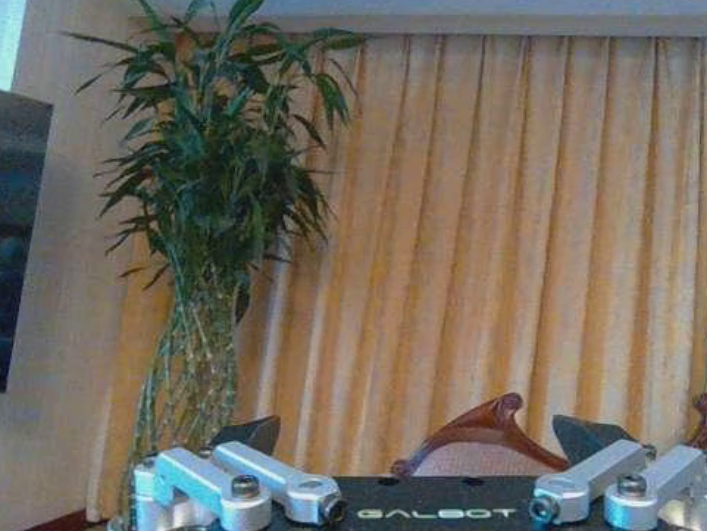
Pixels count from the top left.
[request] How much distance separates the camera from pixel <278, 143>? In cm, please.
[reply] 195 centimeters.
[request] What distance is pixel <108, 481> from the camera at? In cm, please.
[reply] 261 centimeters.
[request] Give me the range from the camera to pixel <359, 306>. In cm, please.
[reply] 246 centimeters.
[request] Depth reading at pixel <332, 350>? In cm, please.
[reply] 246 centimeters.
